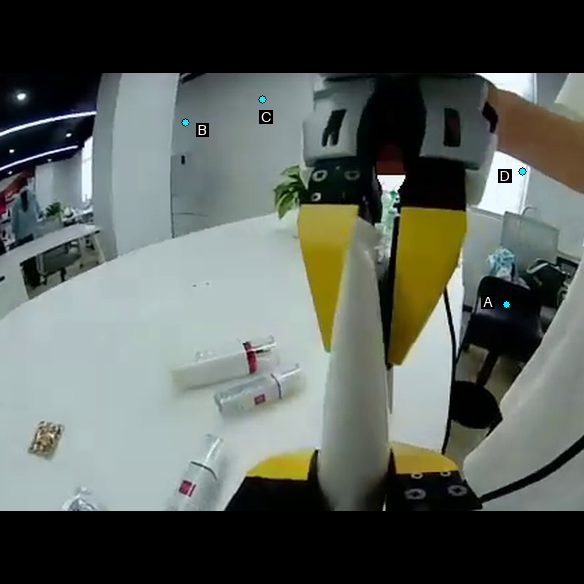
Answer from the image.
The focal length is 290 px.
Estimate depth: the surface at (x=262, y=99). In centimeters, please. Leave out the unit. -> 252.7
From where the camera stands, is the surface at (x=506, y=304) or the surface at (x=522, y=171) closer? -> surface at (x=506, y=304)
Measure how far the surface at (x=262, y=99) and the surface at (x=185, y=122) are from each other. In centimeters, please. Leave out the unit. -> 119.0
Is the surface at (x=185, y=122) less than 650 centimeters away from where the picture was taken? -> yes
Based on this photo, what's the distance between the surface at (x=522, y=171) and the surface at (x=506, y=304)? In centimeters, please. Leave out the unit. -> 152.0
